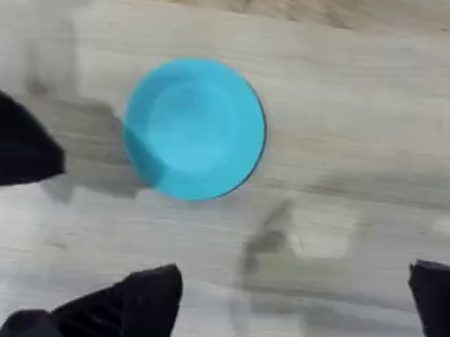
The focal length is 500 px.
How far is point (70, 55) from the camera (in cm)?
41.4
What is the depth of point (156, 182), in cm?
41.4
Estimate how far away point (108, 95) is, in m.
0.416
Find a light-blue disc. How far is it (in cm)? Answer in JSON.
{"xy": [193, 116], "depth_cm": 41.2}
